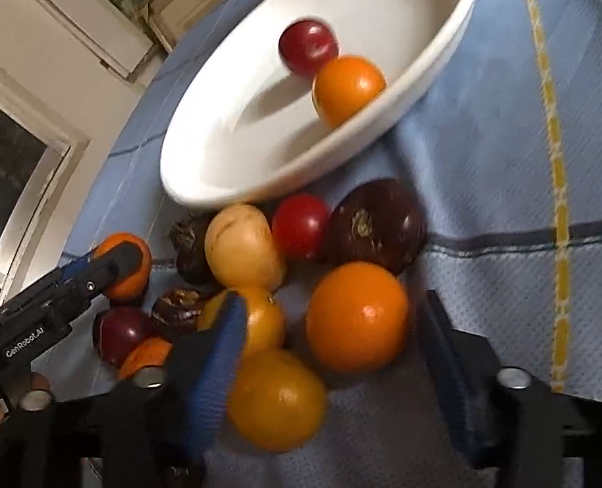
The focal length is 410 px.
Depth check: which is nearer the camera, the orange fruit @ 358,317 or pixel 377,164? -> The orange fruit @ 358,317.
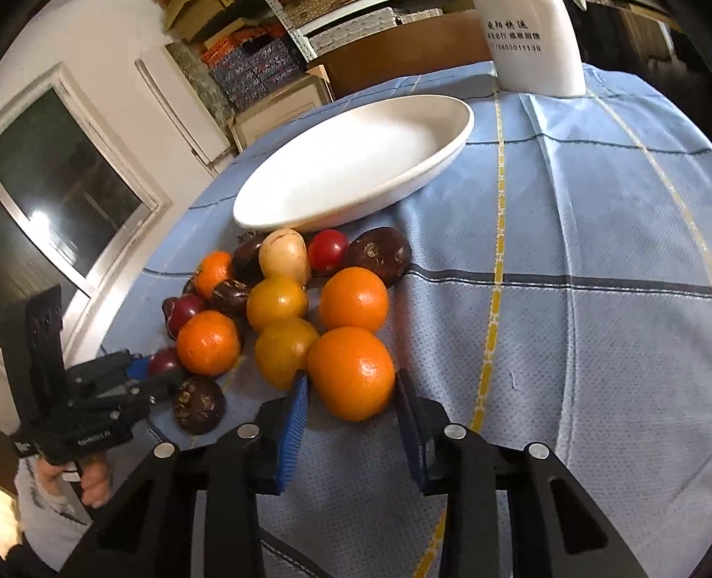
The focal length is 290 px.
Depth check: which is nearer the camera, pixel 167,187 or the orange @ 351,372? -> The orange @ 351,372.
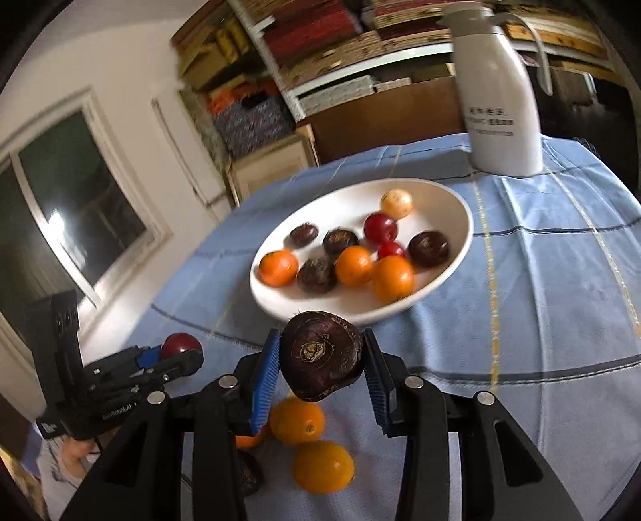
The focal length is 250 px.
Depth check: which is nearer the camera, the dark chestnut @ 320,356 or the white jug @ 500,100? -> The dark chestnut.
